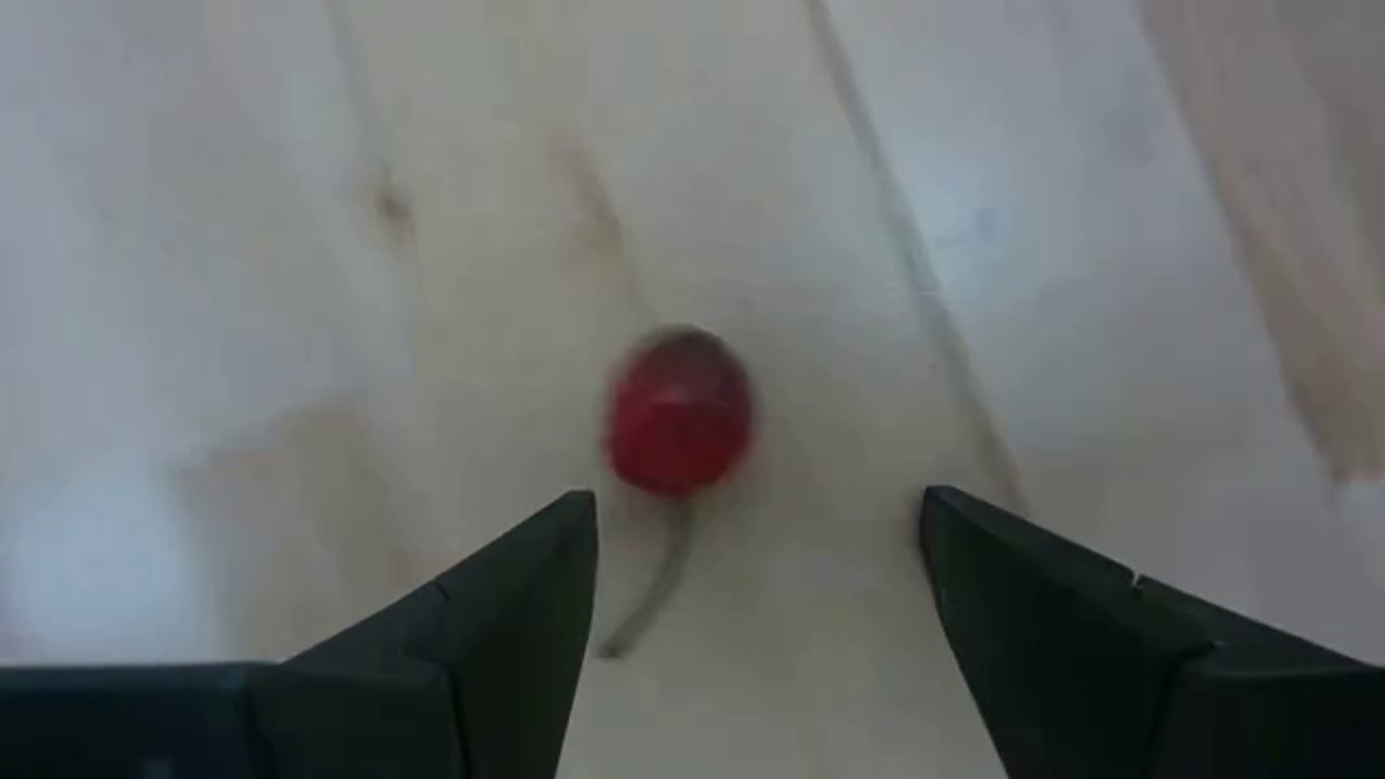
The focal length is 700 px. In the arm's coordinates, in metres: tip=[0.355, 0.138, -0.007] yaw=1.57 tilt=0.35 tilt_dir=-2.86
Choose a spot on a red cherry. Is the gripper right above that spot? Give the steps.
Red cherry: at (680, 420)
Going straight down, the gripper lands at: (762, 505)
Offset right in the image ≈ -0.011 m
Offset up in the image ≈ 0.014 m
Image right, in the arm's axes = (cos(yaw), sin(yaw)) = (cos(1.57), sin(1.57)) = (0.001, 1.000)
Image up, in the arm's axes = (-sin(yaw), cos(yaw)) = (-1.000, 0.001)
Move = offset right × image right + offset up × image up = -0.011 × (0.001, 1.000) + 0.014 × (-1.000, 0.001) = (-0.014, -0.011) m
New position = tip + move = (0.355, 0.138) + (-0.014, -0.011) = (0.341, 0.127) m
Length of the move = √((-0.014)² + (-0.011)²) = 0.018 m
Lined up (within 0.02 m)? 0.018 < 0.02, so yes
